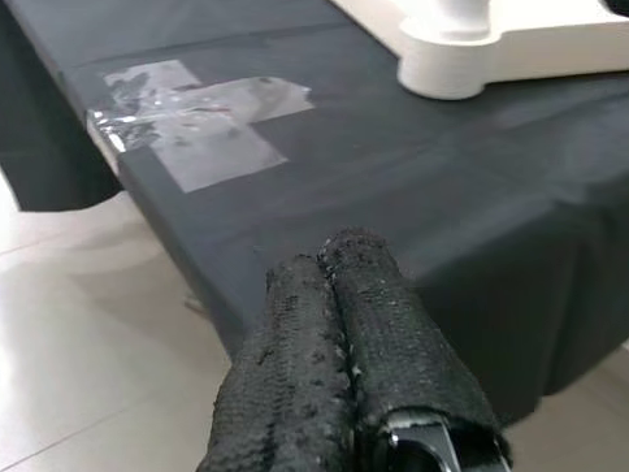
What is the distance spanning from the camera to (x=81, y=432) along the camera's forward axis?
0.89m

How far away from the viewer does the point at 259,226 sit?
0.821ft

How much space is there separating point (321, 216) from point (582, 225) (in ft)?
0.43

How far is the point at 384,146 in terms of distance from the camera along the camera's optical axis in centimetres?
30.8

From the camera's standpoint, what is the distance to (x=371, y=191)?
27.3 cm

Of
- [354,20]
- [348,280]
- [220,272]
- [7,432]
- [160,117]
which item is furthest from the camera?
[7,432]

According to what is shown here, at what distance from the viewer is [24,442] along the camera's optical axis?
869mm

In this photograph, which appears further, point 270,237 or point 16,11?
point 16,11

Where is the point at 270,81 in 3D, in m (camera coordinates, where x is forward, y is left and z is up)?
(0.364, 0.030, 0.107)

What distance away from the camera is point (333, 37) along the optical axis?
1.413ft

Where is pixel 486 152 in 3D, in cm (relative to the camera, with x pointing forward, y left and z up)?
(30.7, -9.8, 4.8)

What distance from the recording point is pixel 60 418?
903 millimetres

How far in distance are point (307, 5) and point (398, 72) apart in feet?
0.52

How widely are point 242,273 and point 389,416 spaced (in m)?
0.17

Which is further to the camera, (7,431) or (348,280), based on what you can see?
(7,431)

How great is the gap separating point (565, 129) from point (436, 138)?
8.5cm

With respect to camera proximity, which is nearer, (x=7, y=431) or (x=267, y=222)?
(x=267, y=222)

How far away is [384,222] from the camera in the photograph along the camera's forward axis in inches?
9.97

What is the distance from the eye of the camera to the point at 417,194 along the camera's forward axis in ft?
0.89

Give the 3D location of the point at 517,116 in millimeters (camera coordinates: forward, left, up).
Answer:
(342, -130, 77)

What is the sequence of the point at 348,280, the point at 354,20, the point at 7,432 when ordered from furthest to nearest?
1. the point at 7,432
2. the point at 354,20
3. the point at 348,280

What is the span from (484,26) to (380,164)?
0.13 metres

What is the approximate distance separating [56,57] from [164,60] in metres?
0.08
